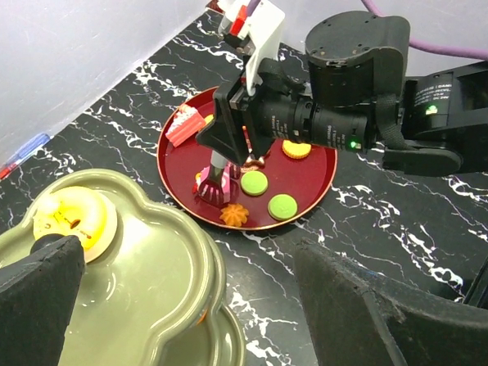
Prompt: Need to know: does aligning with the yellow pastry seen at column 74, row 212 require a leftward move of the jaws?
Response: Yes

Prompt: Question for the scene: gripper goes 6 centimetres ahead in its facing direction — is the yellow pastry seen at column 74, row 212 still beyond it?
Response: Yes

